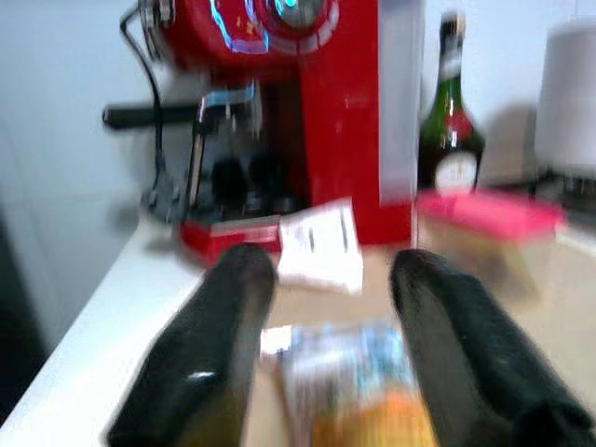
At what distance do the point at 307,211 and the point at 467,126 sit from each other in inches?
10.56

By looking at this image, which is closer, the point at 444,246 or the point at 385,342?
the point at 385,342

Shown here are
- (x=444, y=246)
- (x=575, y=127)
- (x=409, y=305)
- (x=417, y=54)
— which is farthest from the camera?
(x=575, y=127)

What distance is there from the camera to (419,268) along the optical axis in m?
0.09

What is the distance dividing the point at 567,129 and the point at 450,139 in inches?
5.19

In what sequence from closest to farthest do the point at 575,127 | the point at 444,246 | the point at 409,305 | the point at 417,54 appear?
the point at 409,305
the point at 444,246
the point at 417,54
the point at 575,127

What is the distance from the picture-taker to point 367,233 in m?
0.38

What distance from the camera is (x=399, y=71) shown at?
13.85 inches

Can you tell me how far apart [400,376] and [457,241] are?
0.14m

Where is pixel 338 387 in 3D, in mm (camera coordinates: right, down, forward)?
(17, 76, 175)

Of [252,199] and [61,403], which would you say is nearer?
[61,403]

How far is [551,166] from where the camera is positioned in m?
0.50

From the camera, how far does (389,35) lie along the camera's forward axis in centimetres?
33.9

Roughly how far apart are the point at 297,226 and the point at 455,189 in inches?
10.37

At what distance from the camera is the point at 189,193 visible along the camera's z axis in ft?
1.19

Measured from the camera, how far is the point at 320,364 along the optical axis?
19.2 centimetres

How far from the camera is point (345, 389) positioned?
17.3 cm

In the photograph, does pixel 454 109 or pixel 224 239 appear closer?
pixel 224 239

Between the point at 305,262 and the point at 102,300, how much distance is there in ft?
0.60

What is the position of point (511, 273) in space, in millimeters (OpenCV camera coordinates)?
(159, 38, 286)

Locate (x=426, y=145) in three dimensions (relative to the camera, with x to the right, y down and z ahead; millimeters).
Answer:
(168, -103, 510)

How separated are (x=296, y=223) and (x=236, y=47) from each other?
0.519 ft

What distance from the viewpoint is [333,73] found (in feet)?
1.09
